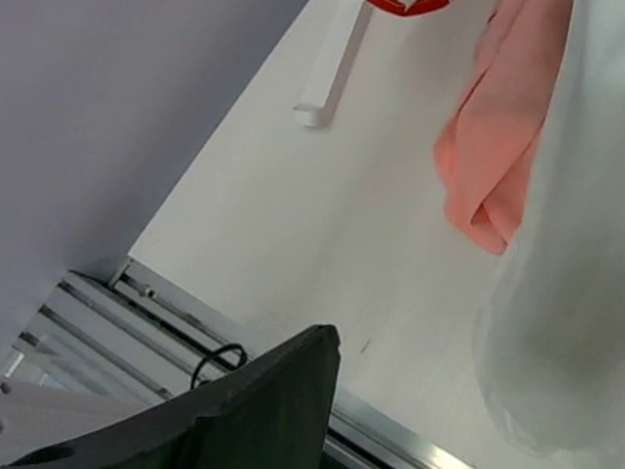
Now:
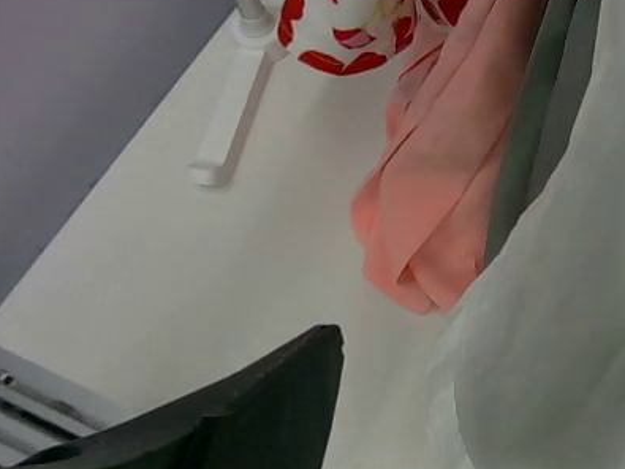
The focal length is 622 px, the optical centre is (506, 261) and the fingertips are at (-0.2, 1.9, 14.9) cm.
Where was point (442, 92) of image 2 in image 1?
[507, 35]
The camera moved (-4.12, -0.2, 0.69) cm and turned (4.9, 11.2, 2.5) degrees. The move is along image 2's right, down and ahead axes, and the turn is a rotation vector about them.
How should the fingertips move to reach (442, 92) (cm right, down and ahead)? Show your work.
Same point in image 1: (507, 35)
Lens distortion: small
With the camera's turn undone = (507, 35) rotated by (-4.9, -11.2, -2.5) degrees = (377, 93)
Shift in x = 377 - 442 = -65 px
Pixels from centre = 377 - 506 = -129 px
Depth = (focal length × move right - pixels from centre × move ahead) / shift = (622 × (-4.12) - (-129) × 0.69) / (-65) = (-2562.64 - (-89.01)) / (-65) = -2473.63 / (-65) = 38.1 cm
Right of the camera = (x - centre x) × depth / focal length = (442 - 506) × 38.1 / 622 = -3.9 cm
Down from the camera = (y - centre y) × depth / focal length = (92 - 261) × 38.1 / 622 = -10.4 cm
From the fingertips = (right, down, depth) - fingertips = (-3.9, -10.4, 38.1) - (-0.2, 1.9, 14.9) = (-3.7, -12.3, 23.2) cm
Between the fingers? no
